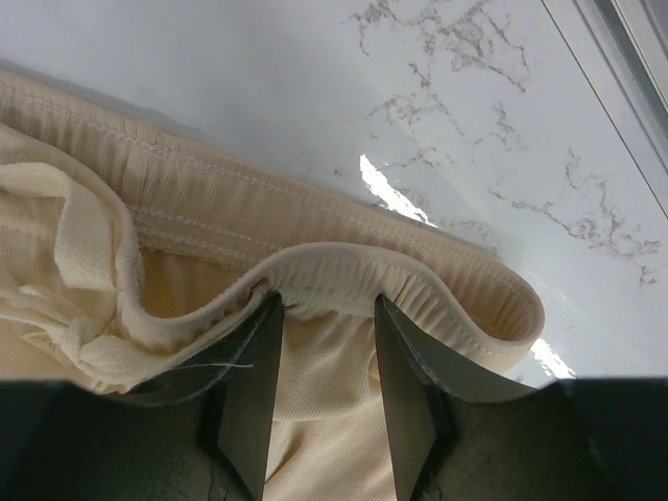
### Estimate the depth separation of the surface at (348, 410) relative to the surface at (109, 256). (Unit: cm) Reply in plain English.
The depth offset of the surface at (348, 410) relative to the surface at (109, 256) is 3.3 centimetres.

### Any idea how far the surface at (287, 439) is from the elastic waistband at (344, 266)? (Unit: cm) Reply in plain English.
The elastic waistband at (344, 266) lies at a distance from the surface at (287, 439) of about 8.7 centimetres.

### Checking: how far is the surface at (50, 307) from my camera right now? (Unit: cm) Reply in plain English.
The distance from the camera to the surface at (50, 307) is 13.1 centimetres.

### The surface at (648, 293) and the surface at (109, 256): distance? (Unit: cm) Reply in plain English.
In the real scene, the surface at (648, 293) and the surface at (109, 256) are separated by 21.1 centimetres, point to point.

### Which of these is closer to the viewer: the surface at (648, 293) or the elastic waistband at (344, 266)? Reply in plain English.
Of the surface at (648, 293) and the elastic waistband at (344, 266), the shallower in depth is the elastic waistband at (344, 266).

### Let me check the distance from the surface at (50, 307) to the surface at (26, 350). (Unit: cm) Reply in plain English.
distance from the surface at (50, 307) to the surface at (26, 350) is roughly 2.3 centimetres

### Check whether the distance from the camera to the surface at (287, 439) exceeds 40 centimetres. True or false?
false

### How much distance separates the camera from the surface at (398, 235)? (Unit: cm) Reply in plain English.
The camera's distance to the surface at (398, 235) comes out to 14.6 centimetres.

